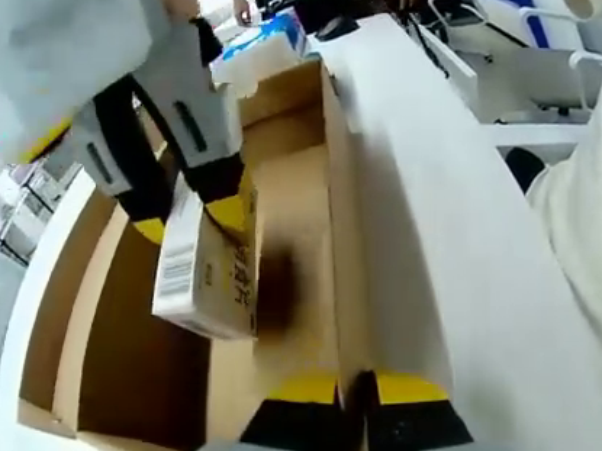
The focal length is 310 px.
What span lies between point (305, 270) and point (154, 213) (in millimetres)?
113

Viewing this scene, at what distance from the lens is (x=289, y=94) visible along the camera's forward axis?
265 millimetres

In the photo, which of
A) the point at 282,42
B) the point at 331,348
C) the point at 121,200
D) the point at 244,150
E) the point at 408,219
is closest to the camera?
the point at 121,200

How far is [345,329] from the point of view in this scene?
0.11 m

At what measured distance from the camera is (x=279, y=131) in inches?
11.64

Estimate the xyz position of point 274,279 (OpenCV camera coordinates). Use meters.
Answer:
(-0.020, 0.040, 0.227)

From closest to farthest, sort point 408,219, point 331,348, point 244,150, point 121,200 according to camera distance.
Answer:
1. point 121,200
2. point 331,348
3. point 408,219
4. point 244,150

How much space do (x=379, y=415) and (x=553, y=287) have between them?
14.7 centimetres

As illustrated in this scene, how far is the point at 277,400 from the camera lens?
0.08 m

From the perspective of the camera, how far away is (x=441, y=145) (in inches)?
9.64

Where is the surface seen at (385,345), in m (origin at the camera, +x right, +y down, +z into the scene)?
(0.048, 0.071, 0.164)

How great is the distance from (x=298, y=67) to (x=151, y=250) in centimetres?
19.4

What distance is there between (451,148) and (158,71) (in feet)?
0.77

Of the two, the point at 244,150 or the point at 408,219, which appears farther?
the point at 244,150

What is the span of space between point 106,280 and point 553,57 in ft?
4.80

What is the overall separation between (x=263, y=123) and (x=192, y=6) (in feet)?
0.64

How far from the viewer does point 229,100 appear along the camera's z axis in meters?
0.12

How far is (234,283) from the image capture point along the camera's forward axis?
0.17m

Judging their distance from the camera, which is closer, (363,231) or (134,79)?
(134,79)

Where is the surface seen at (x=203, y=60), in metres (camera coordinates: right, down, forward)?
(-0.041, -0.065, 0.104)

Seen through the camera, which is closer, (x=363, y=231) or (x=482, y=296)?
(x=482, y=296)

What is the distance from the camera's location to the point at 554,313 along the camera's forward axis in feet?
0.41

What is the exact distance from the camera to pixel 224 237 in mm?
170
